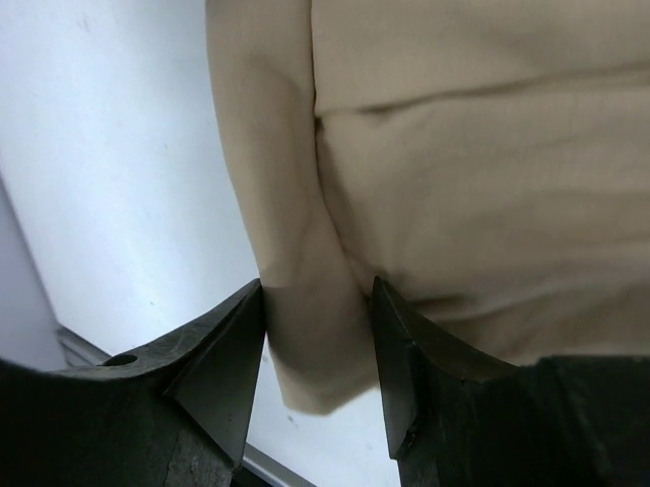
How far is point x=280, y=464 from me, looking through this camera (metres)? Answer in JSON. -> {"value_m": 0.249}
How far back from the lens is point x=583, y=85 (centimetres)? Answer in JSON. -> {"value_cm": 9.0}
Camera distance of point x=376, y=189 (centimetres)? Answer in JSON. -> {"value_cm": 13.3}
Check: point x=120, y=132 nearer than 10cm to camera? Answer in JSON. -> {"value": false}
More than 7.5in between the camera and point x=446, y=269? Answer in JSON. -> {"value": false}
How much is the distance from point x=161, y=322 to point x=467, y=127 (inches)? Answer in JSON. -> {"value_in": 10.1}
